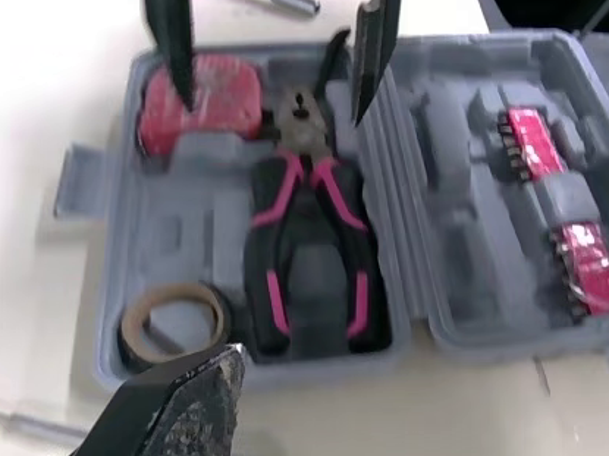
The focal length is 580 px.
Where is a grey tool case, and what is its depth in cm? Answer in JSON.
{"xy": [468, 263], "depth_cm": 24.8}
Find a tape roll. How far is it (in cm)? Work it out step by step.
Position in the image: (140, 355)
Opposite edges: (119, 338), (227, 303)
Span in the image = sqrt((227 - 119)**2 + (338 - 303)**2) = 114 px
Real span ~ 4.0 cm
Distance = focal length * real span / span in the image = 580 * 4.0 / 114 = 20.4 cm
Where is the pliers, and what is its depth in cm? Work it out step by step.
Position in the image: (305, 192)
Opposite edges: (250, 230), (364, 214)
Span in the image = sqrt((364 - 250)**2 + (230 - 214)**2) = 115 px
Real span ~ 4.8 cm
Distance = focal length * real span / span in the image = 580 * 4.8 / 115 = 24.2 cm
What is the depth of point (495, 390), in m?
0.23
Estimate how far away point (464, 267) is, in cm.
24.6
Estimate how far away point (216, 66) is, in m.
0.29
